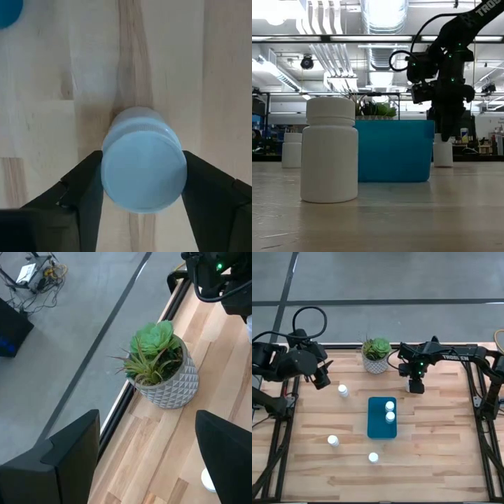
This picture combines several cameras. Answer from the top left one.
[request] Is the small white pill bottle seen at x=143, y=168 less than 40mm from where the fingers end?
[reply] yes
